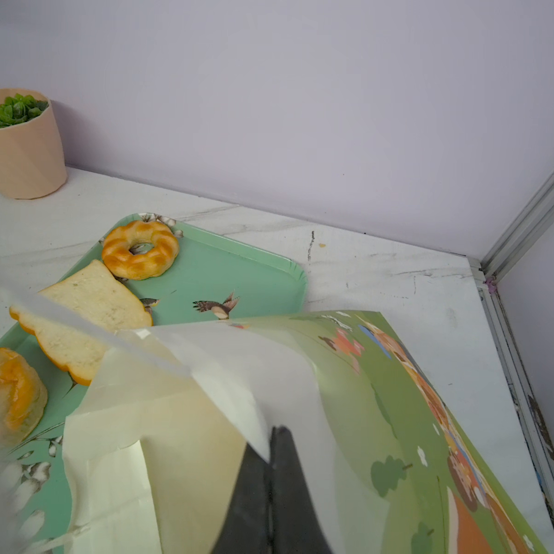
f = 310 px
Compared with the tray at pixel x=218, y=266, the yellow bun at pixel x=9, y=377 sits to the left in the photo.
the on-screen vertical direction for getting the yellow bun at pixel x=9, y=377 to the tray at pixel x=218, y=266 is up
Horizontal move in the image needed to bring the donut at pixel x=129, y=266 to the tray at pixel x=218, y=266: right.
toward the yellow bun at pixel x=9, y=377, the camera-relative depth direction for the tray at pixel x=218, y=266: closer
